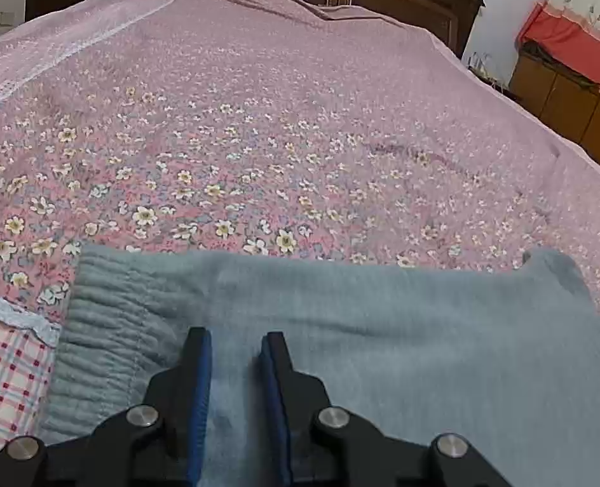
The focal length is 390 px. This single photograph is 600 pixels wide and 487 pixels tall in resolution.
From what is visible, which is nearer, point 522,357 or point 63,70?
point 522,357

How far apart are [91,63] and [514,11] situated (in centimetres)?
292.8

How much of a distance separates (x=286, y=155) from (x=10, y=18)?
2.31 meters

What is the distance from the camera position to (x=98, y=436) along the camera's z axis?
0.207 ft

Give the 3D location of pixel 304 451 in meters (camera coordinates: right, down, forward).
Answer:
(0.002, 0.043, 0.073)

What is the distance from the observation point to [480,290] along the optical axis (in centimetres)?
19.1

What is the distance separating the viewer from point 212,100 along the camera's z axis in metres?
0.31

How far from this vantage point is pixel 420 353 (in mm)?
147

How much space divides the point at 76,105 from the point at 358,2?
2.07 meters

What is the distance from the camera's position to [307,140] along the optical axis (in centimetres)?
28.4

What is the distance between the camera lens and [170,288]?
0.13 metres

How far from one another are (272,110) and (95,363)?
270 mm

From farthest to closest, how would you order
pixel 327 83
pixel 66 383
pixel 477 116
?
pixel 477 116 > pixel 327 83 > pixel 66 383

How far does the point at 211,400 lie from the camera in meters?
0.11

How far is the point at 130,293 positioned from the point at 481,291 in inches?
6.65

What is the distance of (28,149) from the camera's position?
0.580 ft

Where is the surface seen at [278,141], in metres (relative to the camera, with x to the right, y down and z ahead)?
(-0.014, -0.072, 0.270)

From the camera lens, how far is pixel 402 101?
1.645 ft

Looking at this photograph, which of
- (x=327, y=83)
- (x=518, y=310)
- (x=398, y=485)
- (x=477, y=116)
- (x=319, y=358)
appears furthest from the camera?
(x=477, y=116)

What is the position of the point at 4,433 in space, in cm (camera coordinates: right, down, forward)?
(-7.5, 5.2, 7.2)

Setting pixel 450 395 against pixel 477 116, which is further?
pixel 477 116

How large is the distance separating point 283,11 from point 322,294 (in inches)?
52.87

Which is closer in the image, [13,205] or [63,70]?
[13,205]
